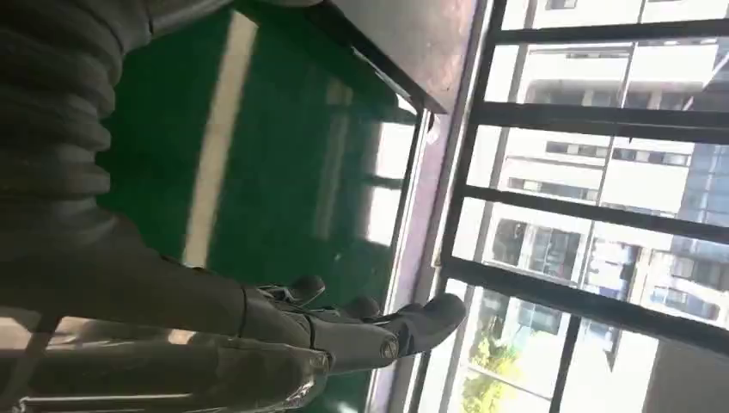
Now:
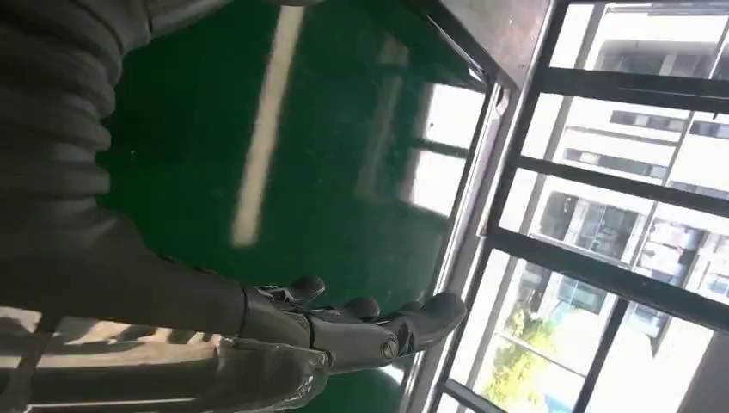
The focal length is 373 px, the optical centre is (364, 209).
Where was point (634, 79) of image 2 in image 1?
[561, 110]
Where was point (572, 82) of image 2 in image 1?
[507, 114]
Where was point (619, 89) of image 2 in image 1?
[549, 120]
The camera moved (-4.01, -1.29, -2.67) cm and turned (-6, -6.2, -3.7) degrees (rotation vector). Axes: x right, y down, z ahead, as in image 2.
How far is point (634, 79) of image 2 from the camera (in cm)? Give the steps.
In image 1: (561, 110)
Lens distortion: small
Without the rotation = (561, 110) rotated by (6, 6.2, 3.7) degrees = (632, 74)
Parallax in y = 74 - 79 = -5 px, too small to triangulate
Depth: about 214.7 cm
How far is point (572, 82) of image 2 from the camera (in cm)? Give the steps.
In image 1: (507, 114)
Lens distortion: small
Without the rotation = (507, 114) rotated by (6, 6.2, 3.7) degrees = (569, 77)
Parallax in y = 77 - 82 = -5 px, too small to triangulate
Depth: about 230.7 cm
